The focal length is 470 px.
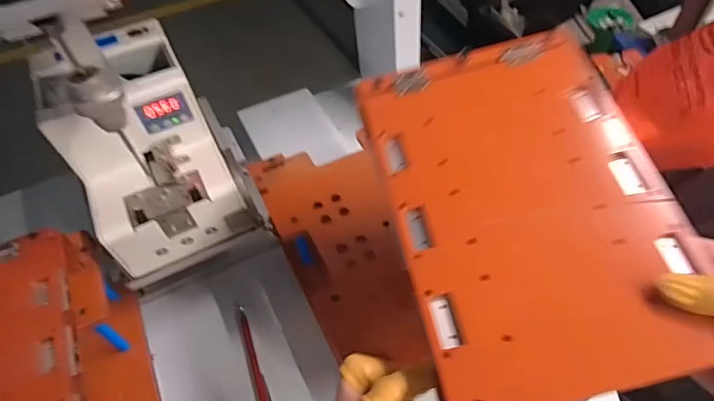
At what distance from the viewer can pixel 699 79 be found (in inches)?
20.64

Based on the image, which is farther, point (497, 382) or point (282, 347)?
point (282, 347)

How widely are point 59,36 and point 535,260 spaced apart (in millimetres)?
332

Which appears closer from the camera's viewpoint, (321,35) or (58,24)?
(58,24)

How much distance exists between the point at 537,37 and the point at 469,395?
0.859 ft

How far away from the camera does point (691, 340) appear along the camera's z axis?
8.98 inches

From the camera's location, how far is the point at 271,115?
0.75 m

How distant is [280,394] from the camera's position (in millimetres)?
493

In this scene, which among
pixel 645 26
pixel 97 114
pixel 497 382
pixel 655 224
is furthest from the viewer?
pixel 645 26

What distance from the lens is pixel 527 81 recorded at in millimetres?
331

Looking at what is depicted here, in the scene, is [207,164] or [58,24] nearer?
[58,24]

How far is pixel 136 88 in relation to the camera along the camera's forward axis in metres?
0.44

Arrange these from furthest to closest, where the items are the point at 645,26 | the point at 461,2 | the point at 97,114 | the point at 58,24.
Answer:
the point at 461,2 → the point at 645,26 → the point at 97,114 → the point at 58,24

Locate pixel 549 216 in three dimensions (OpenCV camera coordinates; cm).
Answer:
(11.9, 1.0, 28.0)

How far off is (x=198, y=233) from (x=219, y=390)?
17.0 centimetres

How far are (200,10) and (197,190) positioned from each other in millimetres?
469

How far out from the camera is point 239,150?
29.27 inches

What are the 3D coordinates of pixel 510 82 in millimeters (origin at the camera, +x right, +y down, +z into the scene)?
(111, -85, 335)

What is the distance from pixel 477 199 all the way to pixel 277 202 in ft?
0.82

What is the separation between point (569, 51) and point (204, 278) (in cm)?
48.0

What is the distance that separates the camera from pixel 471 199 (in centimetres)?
29.4

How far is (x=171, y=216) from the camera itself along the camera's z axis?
0.45m

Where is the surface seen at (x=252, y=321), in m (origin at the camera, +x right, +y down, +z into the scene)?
(-0.120, 0.143, 0.550)
